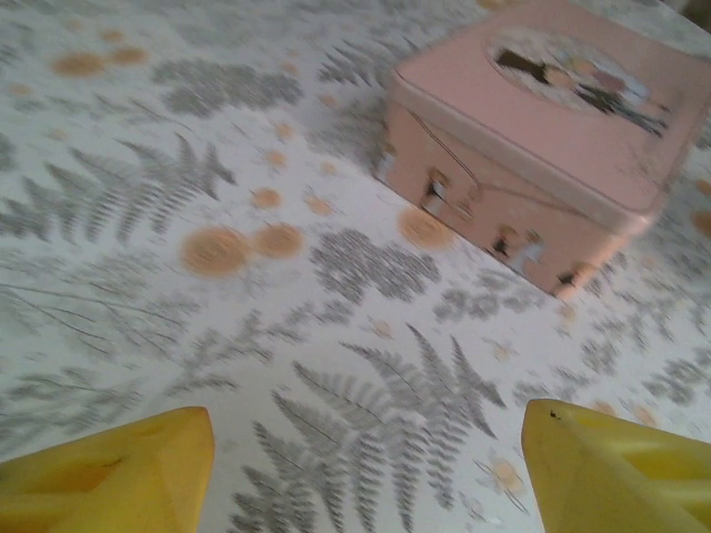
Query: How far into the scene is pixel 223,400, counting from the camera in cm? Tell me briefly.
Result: The photo places pixel 223,400 at a depth of 22.1 cm.
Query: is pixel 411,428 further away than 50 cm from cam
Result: no
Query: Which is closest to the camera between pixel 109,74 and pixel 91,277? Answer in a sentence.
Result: Pixel 109,74 and pixel 91,277 differ in depth, and the closer of them is pixel 91,277.
